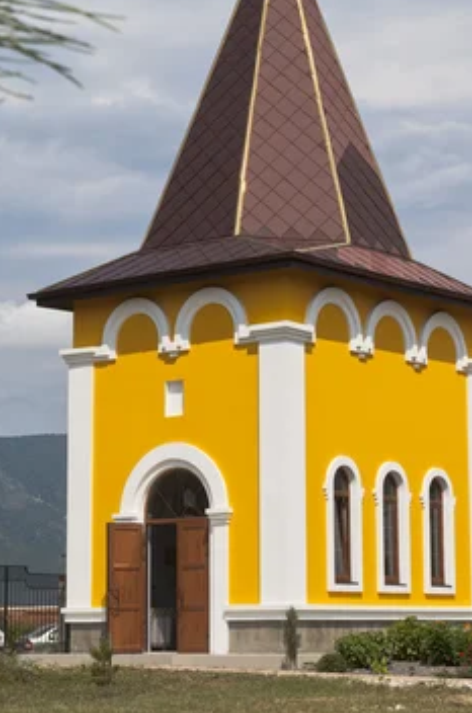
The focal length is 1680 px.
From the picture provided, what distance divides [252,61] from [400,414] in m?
6.37

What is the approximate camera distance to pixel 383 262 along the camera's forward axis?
88.5 ft

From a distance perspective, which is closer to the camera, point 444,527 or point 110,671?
point 110,671

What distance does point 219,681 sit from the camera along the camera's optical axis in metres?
20.2

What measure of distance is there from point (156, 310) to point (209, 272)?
1.52 metres

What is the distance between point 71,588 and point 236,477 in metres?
3.79

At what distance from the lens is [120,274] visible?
26944 mm

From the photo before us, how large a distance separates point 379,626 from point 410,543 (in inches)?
64.8

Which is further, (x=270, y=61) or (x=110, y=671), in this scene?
(x=270, y=61)

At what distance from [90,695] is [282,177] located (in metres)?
11.1

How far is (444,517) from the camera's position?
1111 inches

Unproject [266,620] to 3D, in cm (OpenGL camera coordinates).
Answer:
(45, -388, -2492)

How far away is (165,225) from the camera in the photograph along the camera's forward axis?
2783 centimetres

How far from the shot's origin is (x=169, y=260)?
1046 inches

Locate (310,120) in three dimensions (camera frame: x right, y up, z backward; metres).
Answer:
(1.23, 3.89, -27.56)

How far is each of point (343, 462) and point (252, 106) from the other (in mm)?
6080

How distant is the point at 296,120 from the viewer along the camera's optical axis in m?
27.5

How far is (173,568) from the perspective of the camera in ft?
94.3

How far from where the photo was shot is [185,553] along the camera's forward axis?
26.1 metres

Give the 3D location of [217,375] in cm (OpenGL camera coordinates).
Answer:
(-28, -30, -2598)
